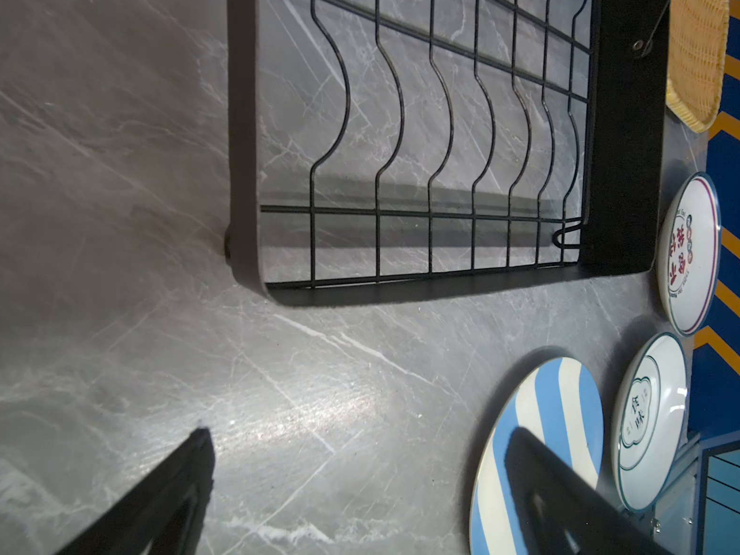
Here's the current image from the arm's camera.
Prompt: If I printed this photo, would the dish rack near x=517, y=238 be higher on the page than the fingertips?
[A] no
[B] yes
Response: [B] yes

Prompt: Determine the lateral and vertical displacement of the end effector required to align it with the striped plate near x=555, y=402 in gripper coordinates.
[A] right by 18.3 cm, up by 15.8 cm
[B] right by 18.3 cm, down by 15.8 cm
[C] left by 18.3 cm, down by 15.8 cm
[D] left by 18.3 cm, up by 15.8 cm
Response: [B] right by 18.3 cm, down by 15.8 cm

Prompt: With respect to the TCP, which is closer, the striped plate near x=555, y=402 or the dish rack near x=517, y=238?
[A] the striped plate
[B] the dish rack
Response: [B] the dish rack

